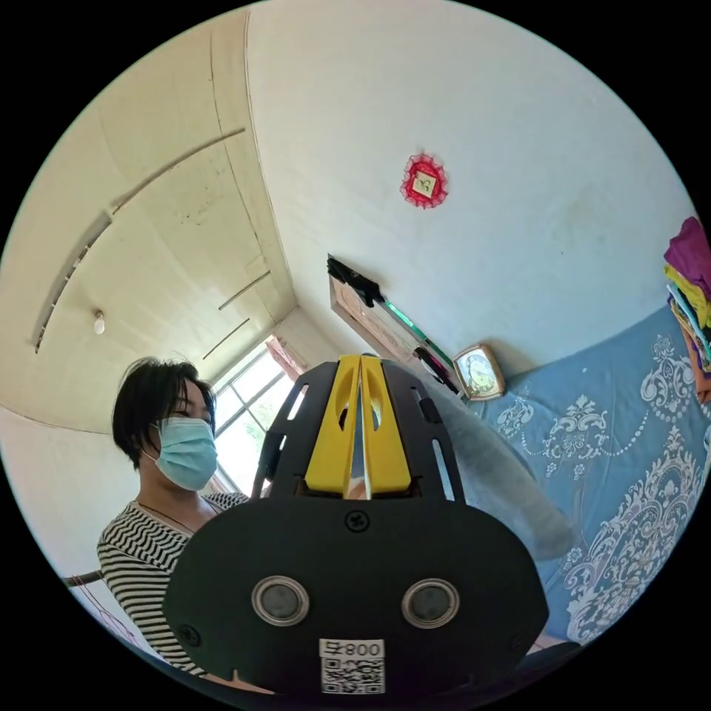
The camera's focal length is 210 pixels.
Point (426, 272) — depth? 4.0 feet
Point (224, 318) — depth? 10.0 feet
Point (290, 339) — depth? 13.6 feet
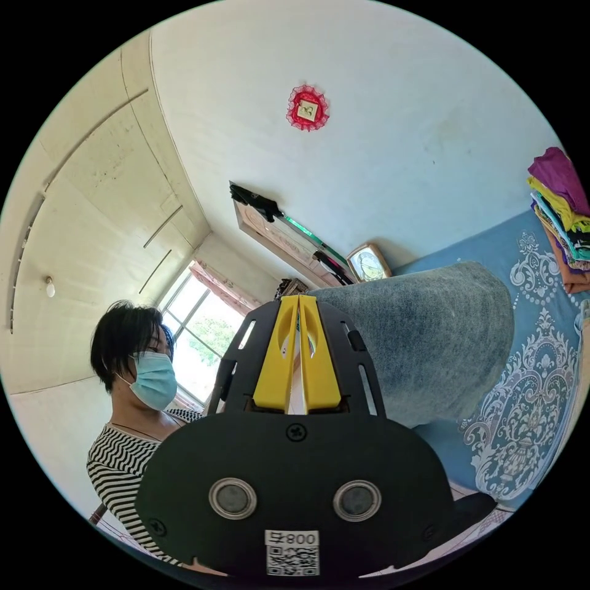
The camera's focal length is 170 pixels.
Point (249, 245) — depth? 10.3 feet
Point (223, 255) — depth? 12.3 feet
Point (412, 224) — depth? 2.9 feet
